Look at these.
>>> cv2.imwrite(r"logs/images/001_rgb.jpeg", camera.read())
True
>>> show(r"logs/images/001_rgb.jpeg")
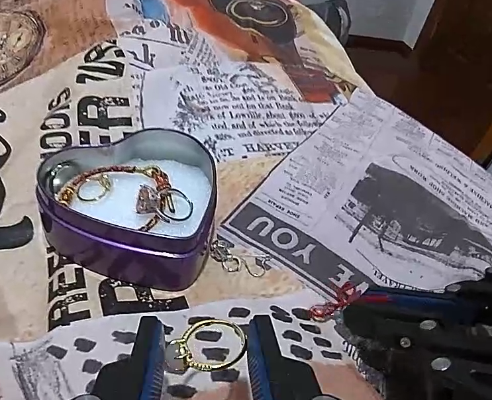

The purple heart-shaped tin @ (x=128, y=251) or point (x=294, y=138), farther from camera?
Point (x=294, y=138)

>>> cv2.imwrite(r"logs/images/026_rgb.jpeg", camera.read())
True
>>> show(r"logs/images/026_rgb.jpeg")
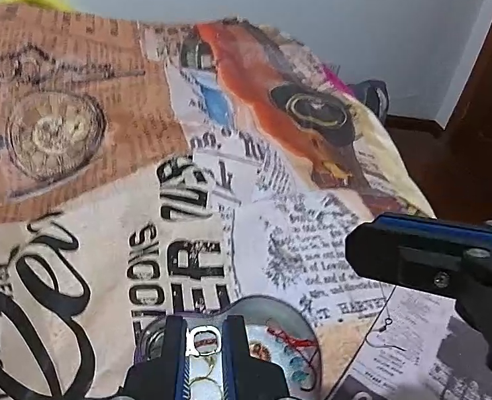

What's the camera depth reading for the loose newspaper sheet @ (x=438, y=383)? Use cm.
24cm

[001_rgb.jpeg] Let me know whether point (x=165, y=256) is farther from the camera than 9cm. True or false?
True

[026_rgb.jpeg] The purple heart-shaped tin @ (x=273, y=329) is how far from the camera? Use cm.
23cm

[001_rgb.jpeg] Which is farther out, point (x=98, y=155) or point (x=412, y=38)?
Point (x=412, y=38)

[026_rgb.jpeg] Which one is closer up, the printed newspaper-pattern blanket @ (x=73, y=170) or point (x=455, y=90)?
The printed newspaper-pattern blanket @ (x=73, y=170)

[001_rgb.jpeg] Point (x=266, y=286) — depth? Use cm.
21cm

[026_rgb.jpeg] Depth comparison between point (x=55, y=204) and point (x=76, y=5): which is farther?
Point (x=76, y=5)

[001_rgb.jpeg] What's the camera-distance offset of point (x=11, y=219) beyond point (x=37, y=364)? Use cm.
6cm

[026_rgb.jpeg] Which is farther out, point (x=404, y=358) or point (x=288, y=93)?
Point (x=288, y=93)

